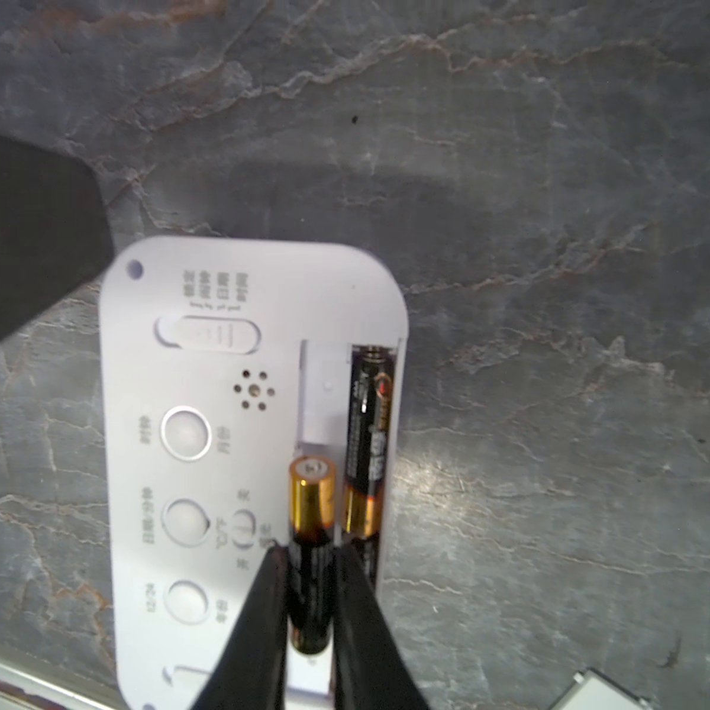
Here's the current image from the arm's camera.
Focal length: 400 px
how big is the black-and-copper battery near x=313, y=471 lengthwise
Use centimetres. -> 4.2 cm.
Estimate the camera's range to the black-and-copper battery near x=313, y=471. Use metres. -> 0.084 m.
